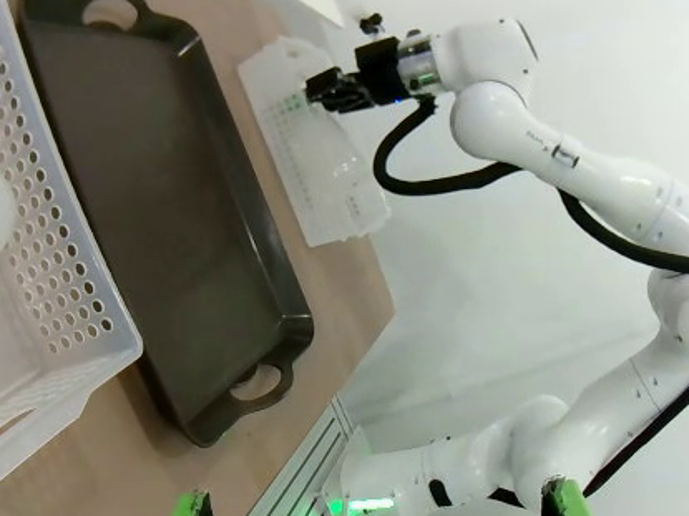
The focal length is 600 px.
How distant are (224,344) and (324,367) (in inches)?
7.98

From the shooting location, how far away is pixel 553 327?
1.762 meters

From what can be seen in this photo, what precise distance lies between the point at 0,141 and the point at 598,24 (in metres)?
1.522

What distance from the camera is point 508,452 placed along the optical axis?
932 mm

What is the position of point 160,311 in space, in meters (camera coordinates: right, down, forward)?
(-0.149, 0.041, 0.471)

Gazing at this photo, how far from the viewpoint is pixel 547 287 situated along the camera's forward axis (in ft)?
5.681

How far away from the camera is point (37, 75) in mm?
403

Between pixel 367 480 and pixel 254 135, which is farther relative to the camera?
pixel 367 480

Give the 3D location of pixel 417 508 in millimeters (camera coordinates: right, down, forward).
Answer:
(122, 419, 944)

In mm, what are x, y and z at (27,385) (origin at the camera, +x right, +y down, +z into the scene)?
(-191, 73, 321)

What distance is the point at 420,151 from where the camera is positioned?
1687 millimetres

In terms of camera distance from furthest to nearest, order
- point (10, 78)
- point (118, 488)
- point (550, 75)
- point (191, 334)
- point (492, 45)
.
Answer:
point (550, 75), point (492, 45), point (191, 334), point (118, 488), point (10, 78)

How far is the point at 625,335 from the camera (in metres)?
1.701

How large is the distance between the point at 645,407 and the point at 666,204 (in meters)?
0.312

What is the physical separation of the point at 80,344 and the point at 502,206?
150.4 centimetres

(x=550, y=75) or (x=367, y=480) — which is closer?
(x=367, y=480)

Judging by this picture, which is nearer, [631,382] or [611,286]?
[631,382]

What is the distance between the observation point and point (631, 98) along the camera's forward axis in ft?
4.785

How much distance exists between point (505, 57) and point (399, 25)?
3.005 ft

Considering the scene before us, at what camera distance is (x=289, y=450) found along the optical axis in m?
0.578

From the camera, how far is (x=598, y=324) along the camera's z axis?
1.715m

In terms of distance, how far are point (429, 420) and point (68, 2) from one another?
1751 millimetres

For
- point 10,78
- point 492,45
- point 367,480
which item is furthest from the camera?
point 367,480
